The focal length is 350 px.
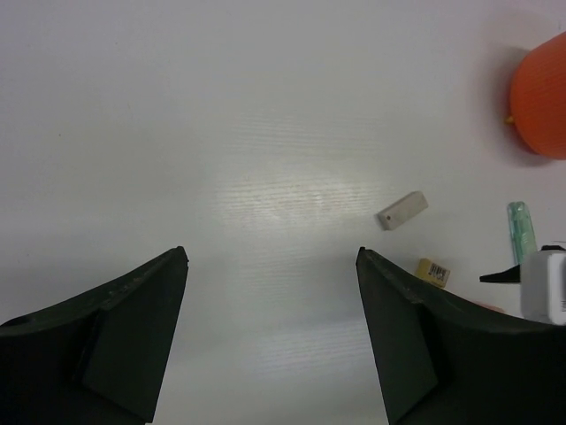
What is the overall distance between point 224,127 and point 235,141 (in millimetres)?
17

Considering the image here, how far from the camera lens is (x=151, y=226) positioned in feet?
0.996

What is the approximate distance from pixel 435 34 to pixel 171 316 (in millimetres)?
427

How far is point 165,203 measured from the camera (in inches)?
12.11

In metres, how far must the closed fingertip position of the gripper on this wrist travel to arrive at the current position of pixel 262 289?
0.189

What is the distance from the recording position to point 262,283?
0.330 meters

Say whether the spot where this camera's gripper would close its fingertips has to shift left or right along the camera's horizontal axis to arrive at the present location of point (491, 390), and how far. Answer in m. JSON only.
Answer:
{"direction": "right", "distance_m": 0.041}

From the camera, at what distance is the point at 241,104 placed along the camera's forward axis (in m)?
0.331

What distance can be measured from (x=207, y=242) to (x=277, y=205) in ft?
0.245

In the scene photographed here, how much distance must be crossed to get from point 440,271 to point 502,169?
159 mm

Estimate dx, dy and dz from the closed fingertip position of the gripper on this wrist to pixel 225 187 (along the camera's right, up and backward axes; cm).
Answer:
(-5.0, 4.2, -17.5)

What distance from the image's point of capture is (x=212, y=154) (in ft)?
1.055

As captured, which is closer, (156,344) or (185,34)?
(156,344)

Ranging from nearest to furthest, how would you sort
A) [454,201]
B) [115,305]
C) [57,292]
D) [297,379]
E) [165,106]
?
[115,305] < [57,292] < [165,106] < [297,379] < [454,201]

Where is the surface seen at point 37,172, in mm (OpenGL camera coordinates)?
(-203, 33, -280)

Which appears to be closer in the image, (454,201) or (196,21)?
(196,21)

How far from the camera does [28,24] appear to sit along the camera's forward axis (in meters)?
0.283

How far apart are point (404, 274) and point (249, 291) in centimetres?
23.4

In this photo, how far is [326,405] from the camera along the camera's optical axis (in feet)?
1.127

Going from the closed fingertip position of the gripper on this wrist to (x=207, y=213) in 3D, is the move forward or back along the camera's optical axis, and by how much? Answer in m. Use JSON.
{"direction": "forward", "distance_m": 0.169}

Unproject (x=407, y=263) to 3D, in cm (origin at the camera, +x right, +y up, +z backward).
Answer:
(13.2, -5.5, -37.8)

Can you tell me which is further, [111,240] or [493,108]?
[493,108]

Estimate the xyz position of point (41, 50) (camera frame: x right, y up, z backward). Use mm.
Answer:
(-203, 134, -285)

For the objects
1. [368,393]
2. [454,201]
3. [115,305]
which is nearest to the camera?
[115,305]

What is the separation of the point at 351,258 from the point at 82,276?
0.813 feet

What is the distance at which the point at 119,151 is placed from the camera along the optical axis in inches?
11.75

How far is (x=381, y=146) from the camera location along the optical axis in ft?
1.229
